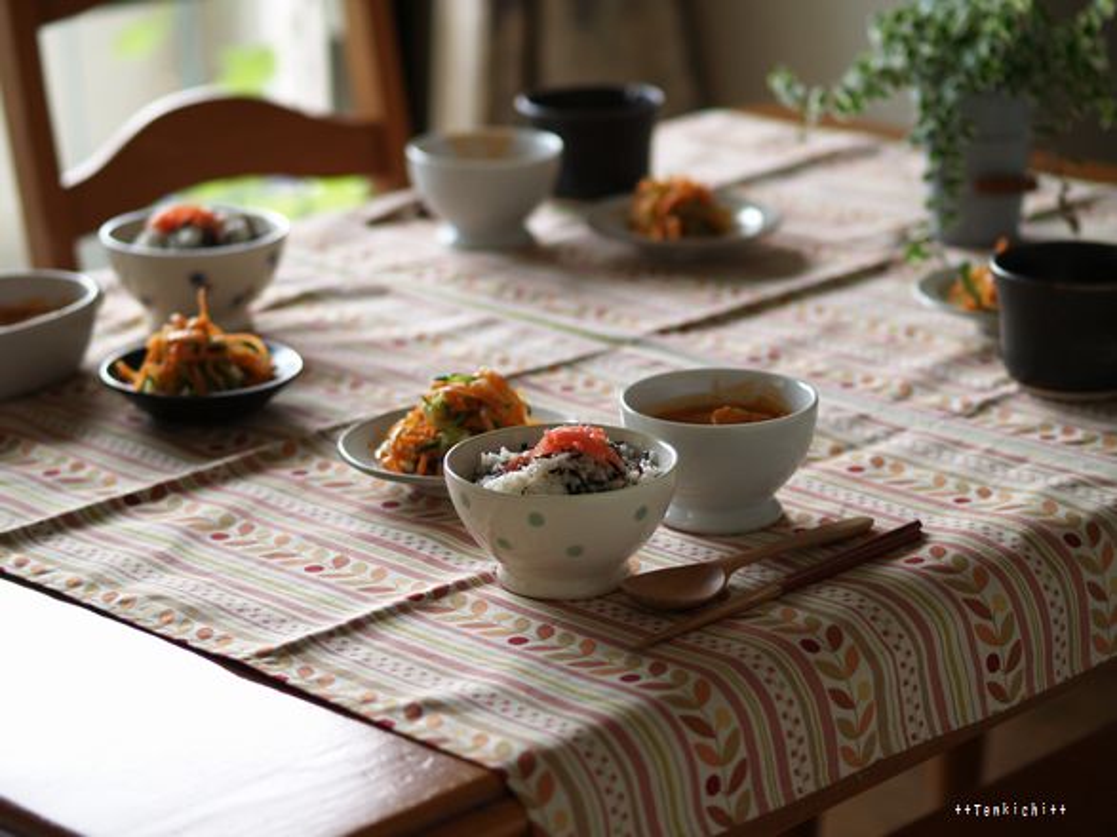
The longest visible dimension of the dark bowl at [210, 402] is 0.4 feet.
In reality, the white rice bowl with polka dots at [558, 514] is 0.4 feet wide.
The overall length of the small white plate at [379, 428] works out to 0.5 feet.
